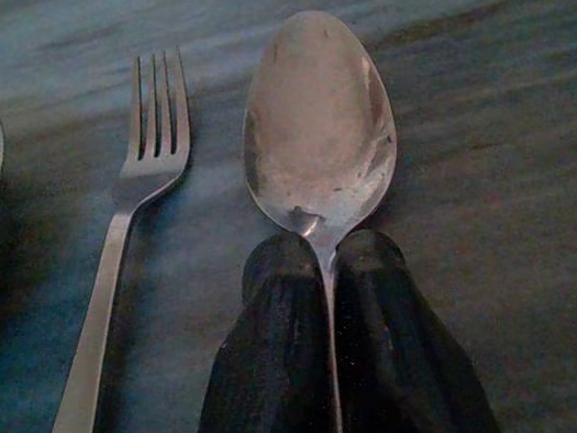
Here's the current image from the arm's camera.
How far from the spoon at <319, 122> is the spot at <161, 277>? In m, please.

0.061

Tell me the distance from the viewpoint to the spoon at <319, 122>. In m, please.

0.128

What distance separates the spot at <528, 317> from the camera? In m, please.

0.091

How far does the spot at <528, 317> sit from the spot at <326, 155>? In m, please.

0.064

